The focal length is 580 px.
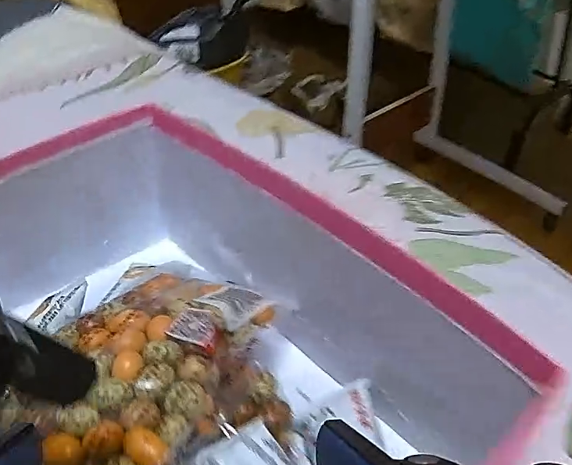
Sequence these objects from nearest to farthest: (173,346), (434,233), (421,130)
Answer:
(173,346) < (434,233) < (421,130)

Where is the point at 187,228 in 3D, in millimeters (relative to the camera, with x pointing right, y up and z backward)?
(-64, 3, -379)

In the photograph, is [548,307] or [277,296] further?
[548,307]

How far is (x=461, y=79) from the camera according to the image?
1.38 meters

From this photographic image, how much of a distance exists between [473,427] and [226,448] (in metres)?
0.11

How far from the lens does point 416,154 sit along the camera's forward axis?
1.34 m

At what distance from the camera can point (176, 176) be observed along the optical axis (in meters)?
0.36

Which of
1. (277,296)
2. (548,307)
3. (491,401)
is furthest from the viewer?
(548,307)

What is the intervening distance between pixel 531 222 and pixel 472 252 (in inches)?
34.32

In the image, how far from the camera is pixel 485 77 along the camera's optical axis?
134.6 centimetres

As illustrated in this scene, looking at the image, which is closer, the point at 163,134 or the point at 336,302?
the point at 336,302

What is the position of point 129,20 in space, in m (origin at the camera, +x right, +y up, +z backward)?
(-0.314, 0.457, -1.151)

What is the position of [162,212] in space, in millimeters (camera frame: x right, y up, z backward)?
(-85, 15, -398)

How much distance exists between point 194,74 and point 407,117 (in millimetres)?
662

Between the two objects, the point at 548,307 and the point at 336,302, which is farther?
the point at 548,307

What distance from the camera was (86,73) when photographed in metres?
0.68

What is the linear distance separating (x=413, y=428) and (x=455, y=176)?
1087mm

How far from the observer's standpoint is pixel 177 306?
0.28m

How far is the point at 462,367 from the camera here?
23.4cm

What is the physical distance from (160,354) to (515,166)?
1255mm

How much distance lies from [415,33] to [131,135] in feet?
4.00

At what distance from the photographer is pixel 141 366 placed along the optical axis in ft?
0.80

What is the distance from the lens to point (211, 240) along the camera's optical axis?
1.193 ft
